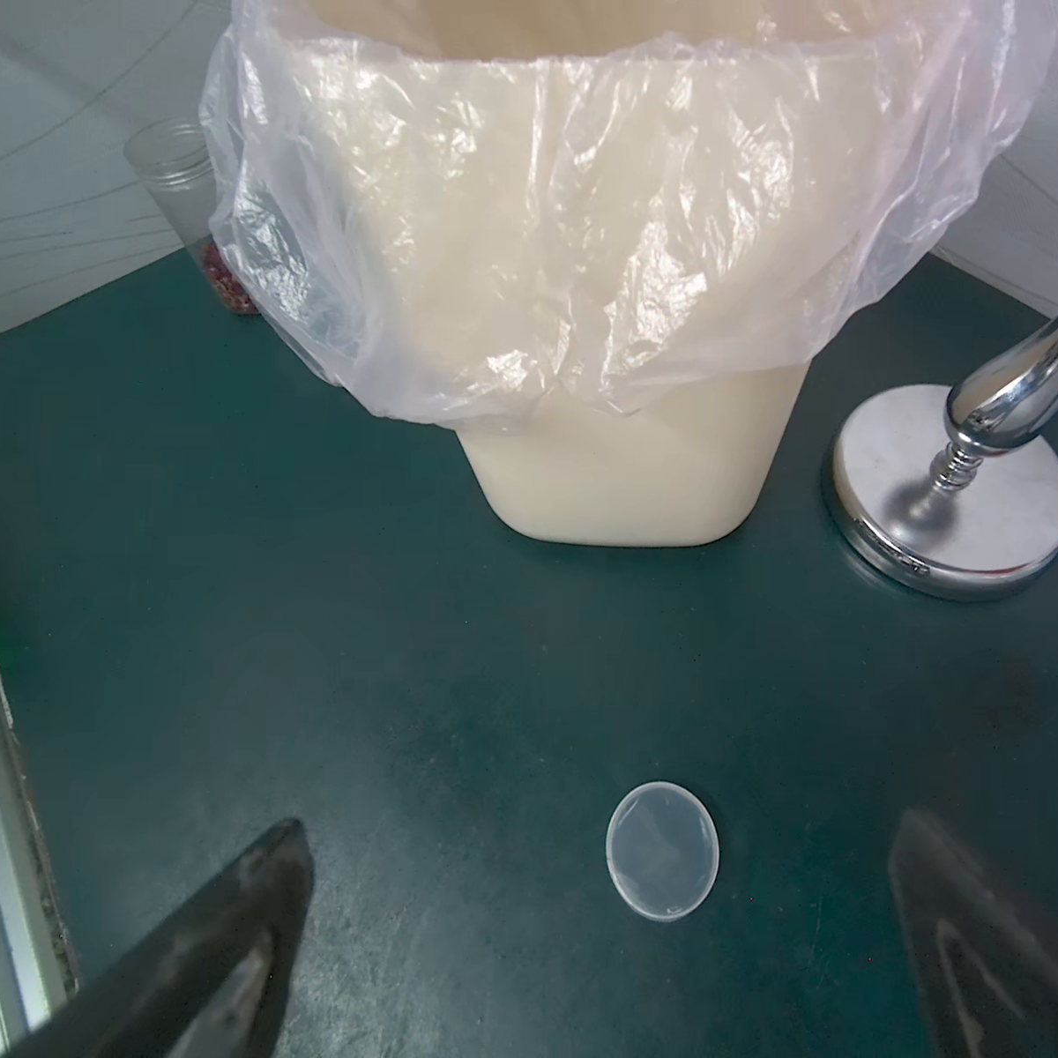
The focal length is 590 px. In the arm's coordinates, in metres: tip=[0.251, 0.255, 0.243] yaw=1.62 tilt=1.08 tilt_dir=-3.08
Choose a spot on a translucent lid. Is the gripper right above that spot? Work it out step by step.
Translucent lid: at (661, 835)
Spot straight below the gripper: (611, 926)
Error right in the image ≈ 0.026 m
Error up in the image ≈ 0.037 m
Image right, in the arm's axes = (cos(yaw), sin(yaw)) = (cos(1.62), sin(1.62)) = (-0.049, 0.999)
Image up, in the arm's axes = (-sin(yaw), cos(yaw)) = (-0.999, -0.049)
Move = error right · image right + error up · image up = 0.026 · (-0.049, 0.999) + 0.037 · (-0.999, -0.049) = (-0.038, 0.024) m
Target = tip + move = (0.251, 0.255) + (-0.038, 0.024) = (0.213, 0.279) m
Distance to move = √((-0.038)² + 0.024²) = 0.045 m
Lined up (within 0.02 m)? 0.045 ≥ 0.02, so no
